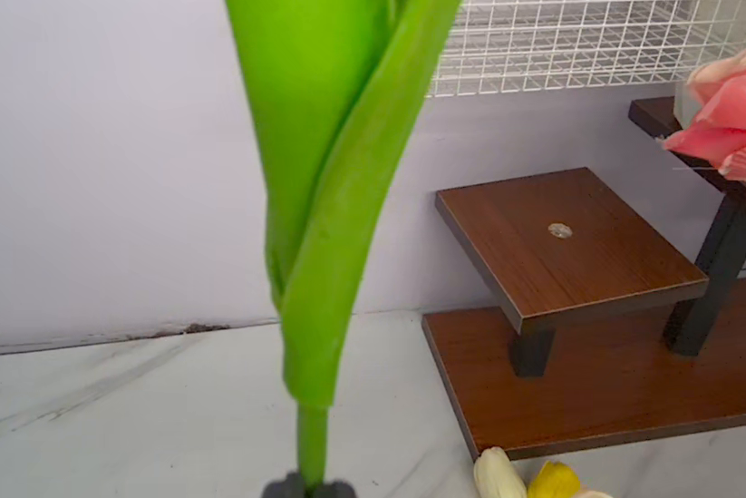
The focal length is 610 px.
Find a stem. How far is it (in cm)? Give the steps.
Location: (310, 415)
Edges: (309, 492), (313, 406)
Apparent span = √((313 − 309)² + (492 − 406)²) = 86 px
True span ≈ 1.2 cm
Depth = focal length × true span ÷ apparent span = 610 × 1.2 ÷ 86 = 8.5 cm
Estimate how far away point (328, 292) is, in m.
0.084
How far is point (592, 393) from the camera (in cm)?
55.1
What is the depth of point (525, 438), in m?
0.512
